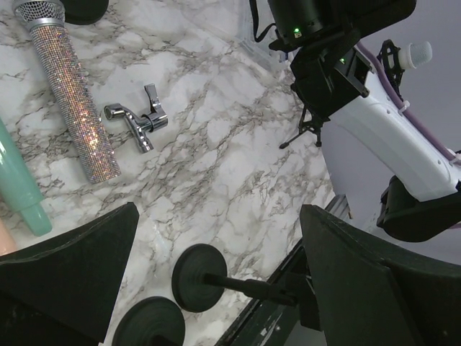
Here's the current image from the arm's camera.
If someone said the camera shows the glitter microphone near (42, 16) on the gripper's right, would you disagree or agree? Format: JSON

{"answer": "disagree"}

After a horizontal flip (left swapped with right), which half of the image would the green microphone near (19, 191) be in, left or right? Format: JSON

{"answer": "right"}

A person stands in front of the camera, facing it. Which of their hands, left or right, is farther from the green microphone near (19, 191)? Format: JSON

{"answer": "left"}

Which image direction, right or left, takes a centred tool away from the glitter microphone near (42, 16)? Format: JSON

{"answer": "right"}

